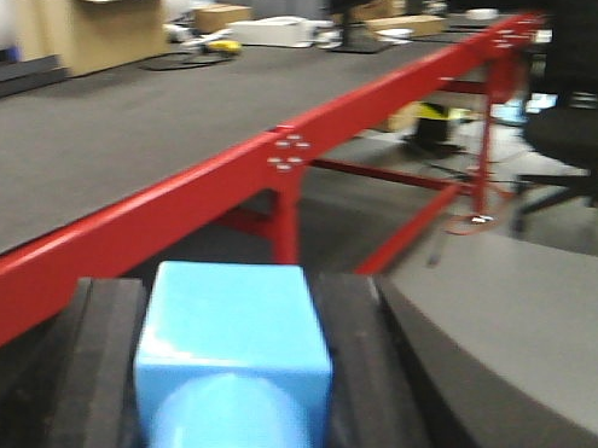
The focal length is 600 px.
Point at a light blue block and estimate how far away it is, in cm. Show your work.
Position in the image: (230, 353)
Endpoints: (134, 364), (331, 364)
Span in the image = 331 - 134 = 197 px
Real span ≈ 3.0 cm
Depth = focal length × real span / span in the image = 600 × 3.0 / 197 = 9.1 cm
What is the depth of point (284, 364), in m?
0.091
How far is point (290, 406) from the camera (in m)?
0.088
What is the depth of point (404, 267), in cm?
203.4
